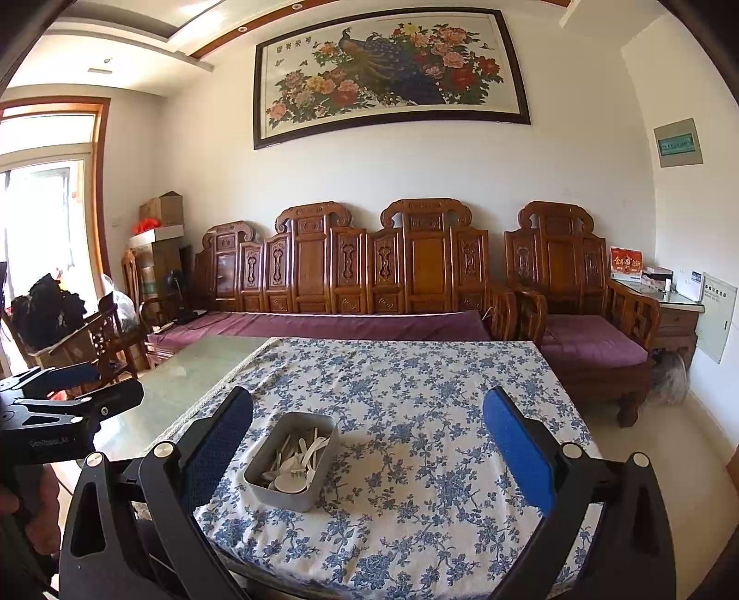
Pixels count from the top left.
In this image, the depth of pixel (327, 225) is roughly 5.4 feet.
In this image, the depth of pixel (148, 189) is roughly 6.2 feet.
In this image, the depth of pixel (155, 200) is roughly 5.6 feet.
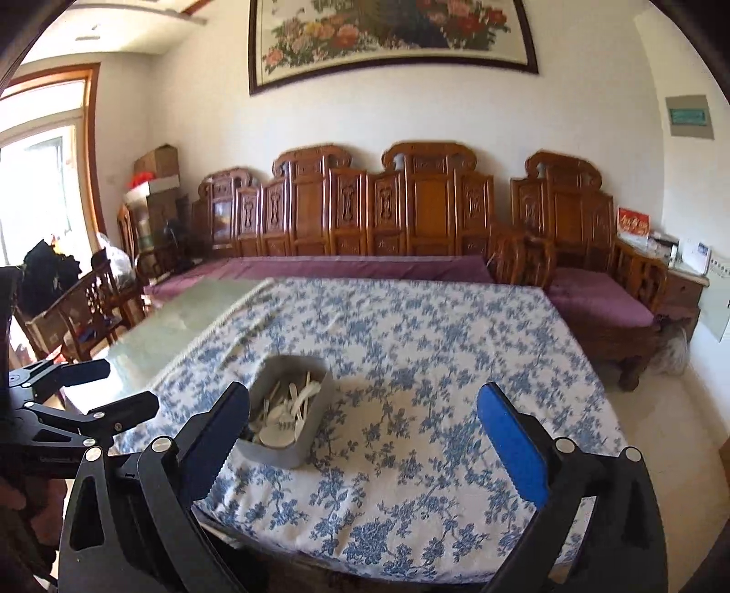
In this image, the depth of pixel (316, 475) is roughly 1.1 feet.
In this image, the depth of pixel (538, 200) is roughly 4.0 feet.
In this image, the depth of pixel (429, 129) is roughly 4.2 feet.
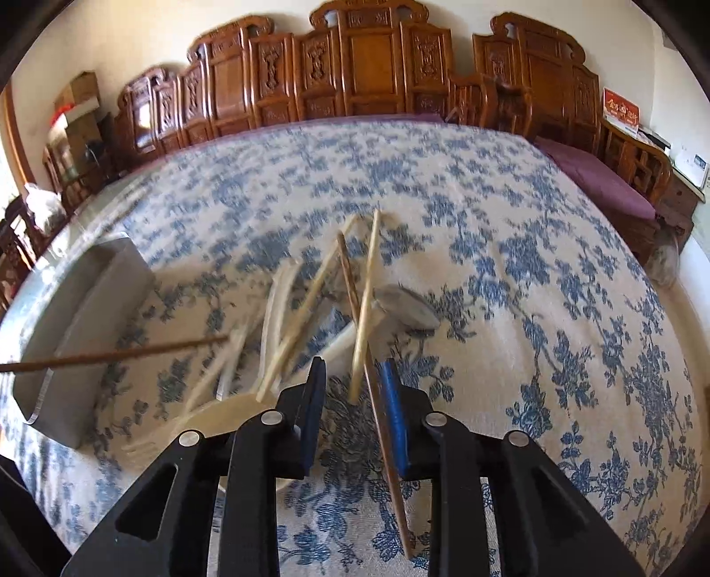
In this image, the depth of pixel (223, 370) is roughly 0.5 feet.
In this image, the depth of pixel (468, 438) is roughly 0.2 feet.
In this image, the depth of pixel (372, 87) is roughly 3.0 feet.
